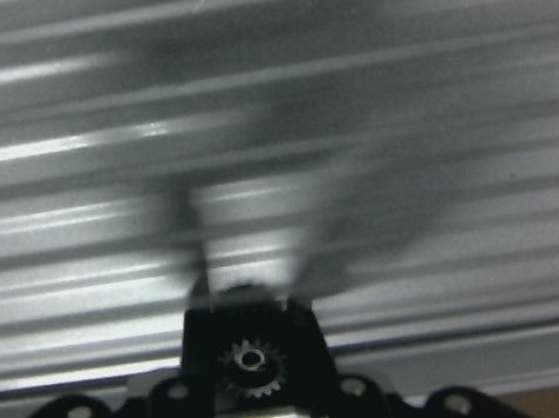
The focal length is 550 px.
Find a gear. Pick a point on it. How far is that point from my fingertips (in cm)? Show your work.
Where the fingertips would meet: pixel (249, 345), depth: about 16.0 cm
Gear: pixel (255, 365), depth: about 15.9 cm
Ahead = object depth - fingertip depth = 15.9 - 16.0 = -0.1 cm
Right of the fingertips: about 0.2 cm
Down from the fingertips: about 0.5 cm
Distance = sqrt(ahead^2 + right^2 + down^2) = sqrt((-0.1)^2 + 0.2^2 + 0.5^2) = 0.5 cm
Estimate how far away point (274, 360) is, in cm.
13.1
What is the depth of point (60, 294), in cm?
18.1
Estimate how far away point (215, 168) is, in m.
0.168
